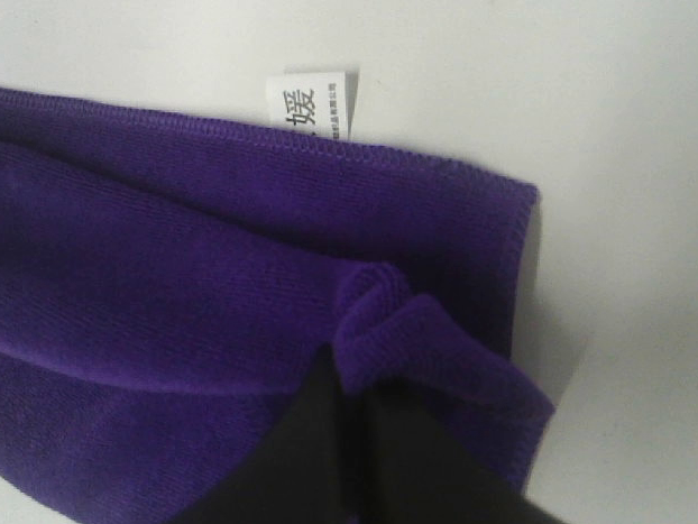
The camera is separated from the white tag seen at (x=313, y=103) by 0.153 m.
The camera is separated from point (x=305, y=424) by 0.086 m.
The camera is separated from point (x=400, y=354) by 0.108 m.
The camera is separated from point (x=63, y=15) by 0.176 m.
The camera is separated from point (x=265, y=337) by 0.141 m.
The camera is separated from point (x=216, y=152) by 0.157 m.
